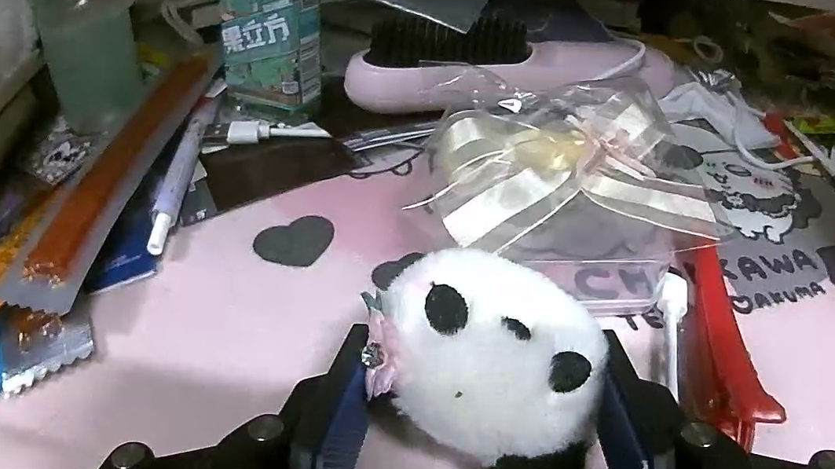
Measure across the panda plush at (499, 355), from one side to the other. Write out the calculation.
True size ≈ 4.5 cm
Opposite edges: (436, 440), (554, 284)
Apparent size = √((554 - 436)² + (440 - 284)²) = 196 px
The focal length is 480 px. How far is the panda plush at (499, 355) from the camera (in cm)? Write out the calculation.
Depth = focal length × true size / apparent size = 480 × 4.5 / 196 = 11.0 cm
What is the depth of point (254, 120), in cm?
20.2
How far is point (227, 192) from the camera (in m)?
0.174
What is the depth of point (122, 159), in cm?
15.2
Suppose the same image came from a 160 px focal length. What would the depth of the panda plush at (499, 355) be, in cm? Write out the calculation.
Depth = focal length × true size / apparent size = 160 × 4.5 / 196 = 3.7 cm
